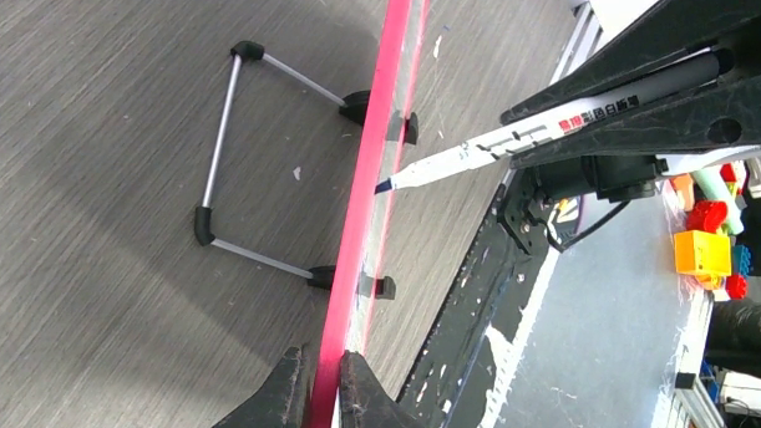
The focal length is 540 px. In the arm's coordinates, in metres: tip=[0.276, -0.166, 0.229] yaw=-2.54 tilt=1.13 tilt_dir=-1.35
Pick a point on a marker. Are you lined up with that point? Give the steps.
Marker: at (556, 123)
Going straight down, the gripper lands at: (105, 362)
Gap right in the image: about 0.078 m
Gap up in the image: about 0.081 m
Image right, in the arm's axes = (cos(yaw), sin(yaw)) = (cos(-2.54), sin(-2.54)) = (-0.824, -0.566)
Image up, in the arm's axes = (-sin(yaw), cos(yaw)) = (0.566, -0.824)
Move = gap right * image right + gap up * image up = 0.078 * (-0.824, -0.566) + 0.081 * (0.566, -0.824) = (-0.018, -0.111) m
New position = tip + move = (0.276, -0.166) + (-0.018, -0.111) = (0.258, -0.277) m
Distance to move = sqrt((-0.018)^2 + (-0.111)^2) = 0.112 m
Lined up (within 0.02 m)? 0.112 >= 0.02, so no
